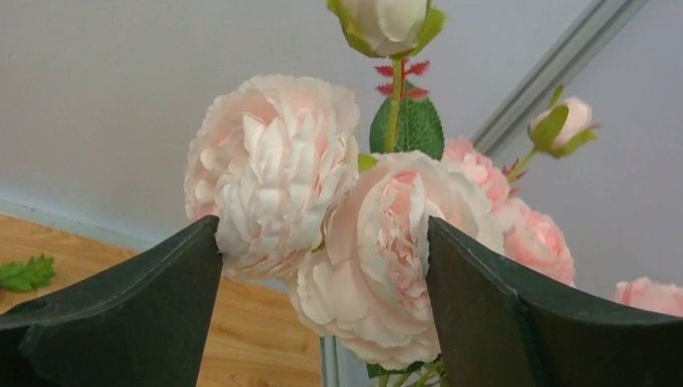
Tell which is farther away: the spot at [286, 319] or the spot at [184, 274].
The spot at [286, 319].
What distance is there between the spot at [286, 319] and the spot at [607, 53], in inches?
21.3 inches.
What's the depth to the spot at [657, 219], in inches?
13.9 inches.
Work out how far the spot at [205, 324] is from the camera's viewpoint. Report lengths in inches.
5.1 inches.
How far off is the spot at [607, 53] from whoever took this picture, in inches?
18.3 inches.
